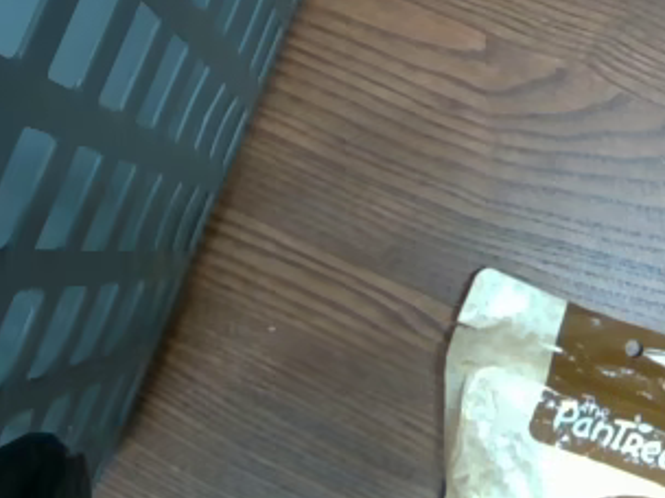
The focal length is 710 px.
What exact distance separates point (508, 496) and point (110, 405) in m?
0.166

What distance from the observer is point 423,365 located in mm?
322

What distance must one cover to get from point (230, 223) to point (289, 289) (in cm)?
4.2

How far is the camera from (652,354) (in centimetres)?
29.9

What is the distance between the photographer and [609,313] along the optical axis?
0.308 meters

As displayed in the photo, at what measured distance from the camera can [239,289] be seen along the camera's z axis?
338 mm

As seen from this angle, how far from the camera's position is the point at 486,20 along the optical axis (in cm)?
32.3

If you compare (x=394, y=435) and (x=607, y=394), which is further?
(x=394, y=435)

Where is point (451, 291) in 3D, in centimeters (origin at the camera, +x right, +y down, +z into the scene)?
(5.5, 1.9, 32.1)

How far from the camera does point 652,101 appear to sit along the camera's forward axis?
30.8 cm

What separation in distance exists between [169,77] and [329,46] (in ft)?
0.429

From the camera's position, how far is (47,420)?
23.8 cm

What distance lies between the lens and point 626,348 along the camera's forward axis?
0.301m

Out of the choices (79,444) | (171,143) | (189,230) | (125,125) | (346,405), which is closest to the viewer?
(125,125)

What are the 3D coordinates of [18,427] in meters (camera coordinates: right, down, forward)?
(-0.090, 0.052, 0.219)

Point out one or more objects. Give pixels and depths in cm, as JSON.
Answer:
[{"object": "snack pouch", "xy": [626, 466], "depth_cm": 28.8}]

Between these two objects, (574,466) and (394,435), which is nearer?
(574,466)

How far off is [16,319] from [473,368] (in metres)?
0.181
